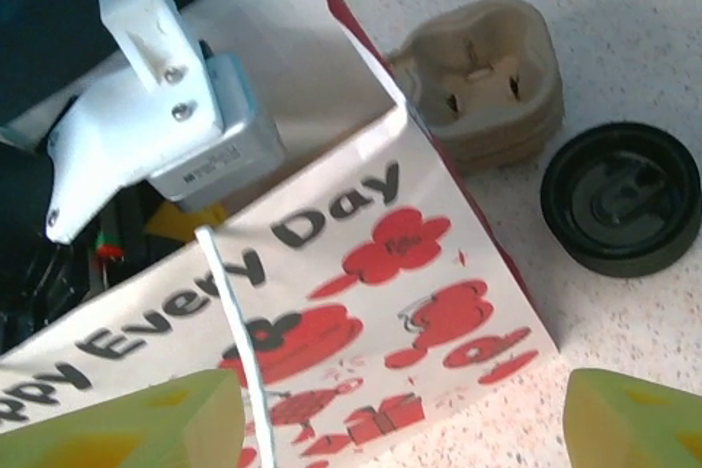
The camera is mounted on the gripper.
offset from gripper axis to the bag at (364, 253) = 1.2 centimetres to the left, 3.5 centimetres down
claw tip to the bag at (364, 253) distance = 10.4 centimetres
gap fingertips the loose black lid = 29.2 centimetres
